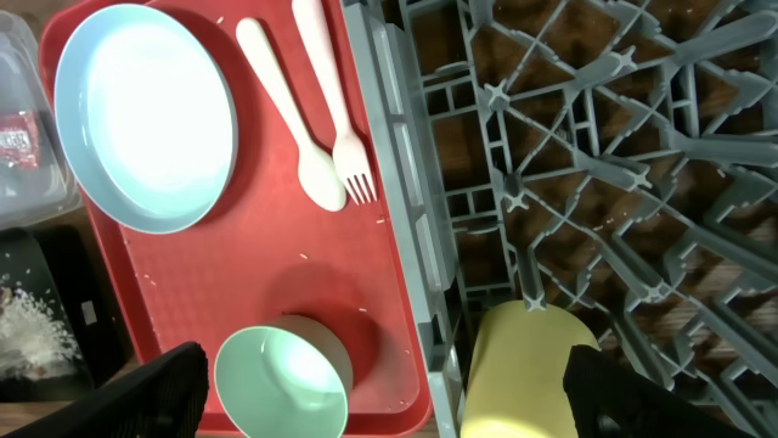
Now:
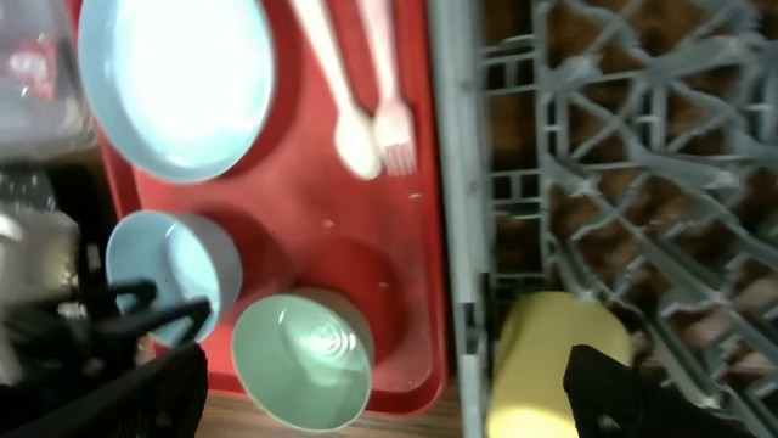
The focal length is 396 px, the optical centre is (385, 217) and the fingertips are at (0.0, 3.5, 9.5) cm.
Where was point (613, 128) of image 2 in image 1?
[549, 138]
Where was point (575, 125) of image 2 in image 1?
[519, 139]
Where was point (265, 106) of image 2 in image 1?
[231, 152]
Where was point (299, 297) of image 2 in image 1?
[274, 327]
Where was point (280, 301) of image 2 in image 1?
[258, 332]
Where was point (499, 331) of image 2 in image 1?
[472, 344]
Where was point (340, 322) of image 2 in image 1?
[313, 348]
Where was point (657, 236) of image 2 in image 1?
[611, 235]
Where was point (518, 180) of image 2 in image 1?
[471, 196]
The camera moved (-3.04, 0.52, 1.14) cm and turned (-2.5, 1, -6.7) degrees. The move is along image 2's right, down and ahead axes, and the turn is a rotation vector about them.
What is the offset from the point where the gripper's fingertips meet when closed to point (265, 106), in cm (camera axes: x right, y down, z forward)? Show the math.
Same point in image 1: (231, 152)
Lens distortion: small
With the camera's turn undone = (231, 152) rotated by (2.5, -1, 6.7) degrees = (231, 115)
Parallax in x = 231 − 265 = -34 px
Pixels from centre = 231 − 385 = -154 px
Depth = (focal length × move right − pixels from centre × move ahead) / parallax = (396 × (-3.04) − (-154) × 1.14) / (-34) = (-1203.84 − (-175.56)) / (-34) = -1028.28 / (-34) = 30.2 cm
Right of the camera = (x − centre x) × depth / focal length = (265 − 385) × 30.2 / 396 = -9.2 cm
Down from the camera = (y − centre y) × depth / focal length = (106 − 217) × 30.2 / 396 = -8.5 cm
From the fingertips = (right, down, depth) − fingertips = (-9.2, -8.5, 30.2) − (0.0, 3.5, 9.5) = (-9.2, -12.0, 20.7) cm
If I closed now, would that point be between the fingertips? no
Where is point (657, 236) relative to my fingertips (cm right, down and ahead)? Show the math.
Same point in image 1: (611, 235)
Lens distortion: small
With the camera's turn undone = (611, 235) rotated by (2.5, -1, 6.7) degrees = (599, 243)
Parallax in x = 599 − 657 = -58 px
Pixels from centre = 599 − 385 = 214 px
Depth = (focal length × move right − pixels from centre × move ahead) / parallax = (396 × (-3.04) − 214 × 1.14) / (-58) = (-1203.84 − 243.96) / (-58) = -1447.8 / (-58) = 25.0 cm
Right of the camera ≈ 17.3 cm
Down from the camera ≈ 1.2 cm
From the fingertips = (right, down, depth) − fingertips = (17.3, 1.2, 25.0) − (0.0, 3.5, 9.5) = (17.3, -2.3, 15.5) cm
If I closed now, would that point be between the fingertips? no
